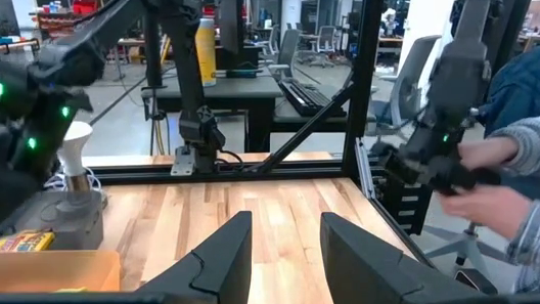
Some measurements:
<question>What's the depth to the spot at pixel column 506, row 88? (in centimetres)</question>
<answer>158.1 centimeters</answer>
<question>How far into the scene is the spot at pixel column 277, row 142, counting from the camera? (in centimetres)</question>
<answer>113.3 centimeters</answer>
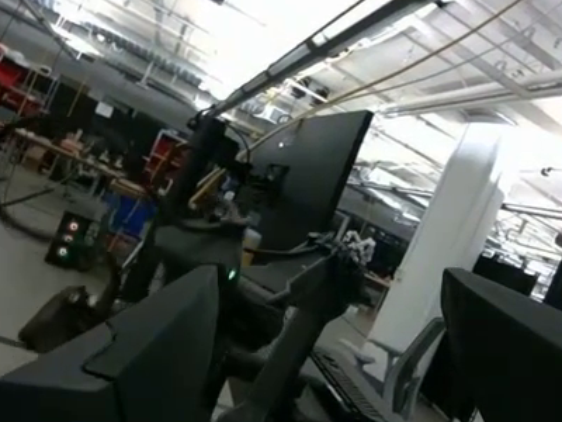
<question>What's the depth to the spot at pixel column 531, row 235? (in centimetres)</question>
<answer>462.9 centimeters</answer>
<question>How far into the scene is the spot at pixel column 288, row 177, counting from the camera? (in centimetres)</question>
<answer>121.0 centimeters</answer>
